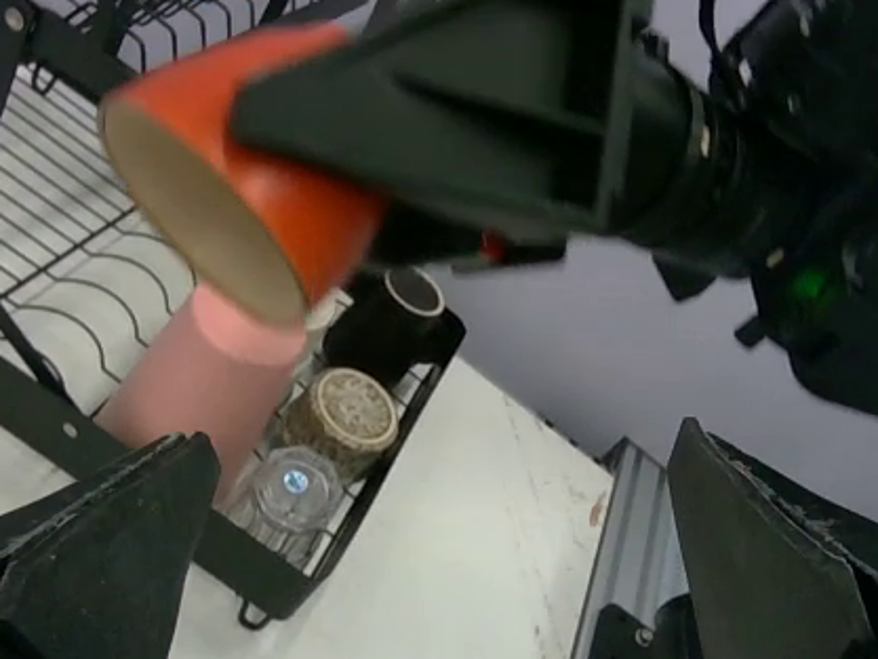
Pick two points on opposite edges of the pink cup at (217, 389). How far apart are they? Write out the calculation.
True size: about 6.9 cm
Edges: (150, 345), (267, 421)
Size in the image = sqrt((267 - 150)^2 + (421 - 345)^2) = 140 px
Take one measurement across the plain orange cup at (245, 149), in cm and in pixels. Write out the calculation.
True size: about 6.3 cm
Edges: (211, 46), (302, 320)
Size in the image = sqrt((302 - 211)^2 + (320 - 46)^2) = 289 px
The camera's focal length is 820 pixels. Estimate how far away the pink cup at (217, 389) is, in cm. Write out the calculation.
Depth = focal length * true size / size in the image = 820 * 6.9 / 140 = 40.4 cm
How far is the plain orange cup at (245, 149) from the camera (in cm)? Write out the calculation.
Depth = focal length * true size / size in the image = 820 * 6.3 / 289 = 17.9 cm
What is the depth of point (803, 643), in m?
0.09
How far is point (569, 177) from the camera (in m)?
0.19
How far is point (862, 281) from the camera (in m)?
0.27
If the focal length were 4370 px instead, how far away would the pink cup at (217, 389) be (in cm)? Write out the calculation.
Depth = focal length * true size / size in the image = 4370 * 6.9 / 140 = 215.4 cm
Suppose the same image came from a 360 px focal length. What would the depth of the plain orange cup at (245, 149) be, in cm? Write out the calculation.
Depth = focal length * true size / size in the image = 360 * 6.3 / 289 = 7.8 cm
